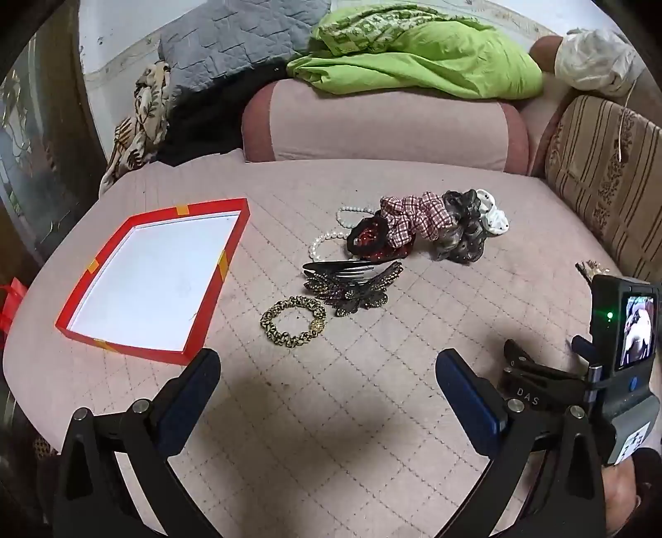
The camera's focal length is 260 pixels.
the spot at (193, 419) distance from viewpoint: 2.9 inches
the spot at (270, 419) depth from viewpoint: 6.9 inches
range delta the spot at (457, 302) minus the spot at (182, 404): 7.2 inches
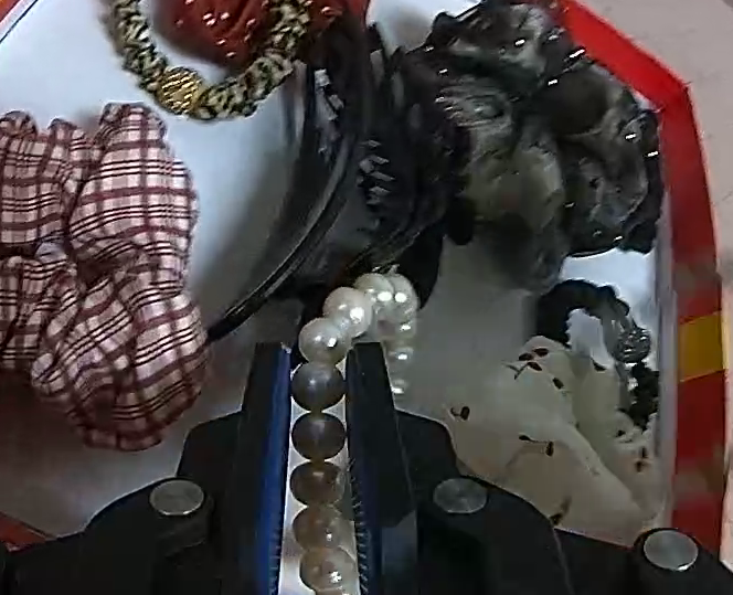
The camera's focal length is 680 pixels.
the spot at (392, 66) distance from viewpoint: 7.5 inches
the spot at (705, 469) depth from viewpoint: 8.2 inches
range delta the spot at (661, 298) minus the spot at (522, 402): 4.3 inches
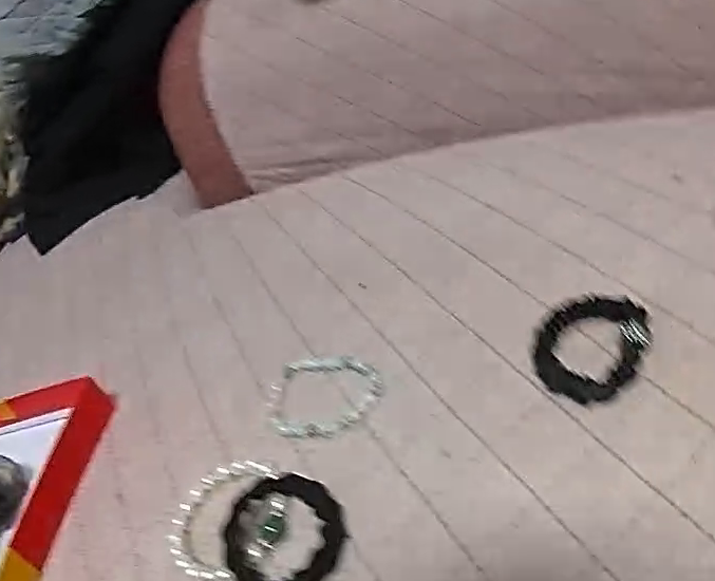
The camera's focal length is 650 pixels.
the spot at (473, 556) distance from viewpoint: 8.7 inches
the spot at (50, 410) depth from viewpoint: 17.0 inches
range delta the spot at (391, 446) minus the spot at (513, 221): -3.8 inches
